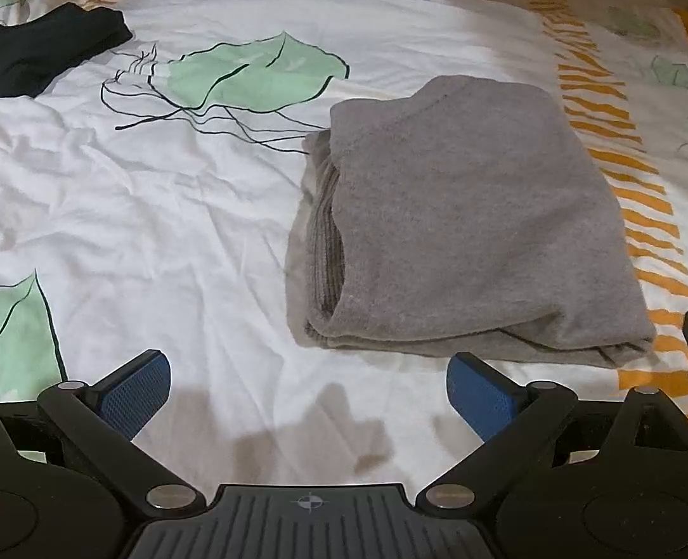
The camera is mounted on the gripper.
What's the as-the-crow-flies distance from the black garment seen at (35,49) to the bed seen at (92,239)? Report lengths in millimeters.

401

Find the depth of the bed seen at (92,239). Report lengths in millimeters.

306

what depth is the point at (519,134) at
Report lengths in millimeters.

313

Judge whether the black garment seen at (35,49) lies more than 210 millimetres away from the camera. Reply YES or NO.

YES

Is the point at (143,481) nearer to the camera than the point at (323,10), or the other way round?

point at (143,481)

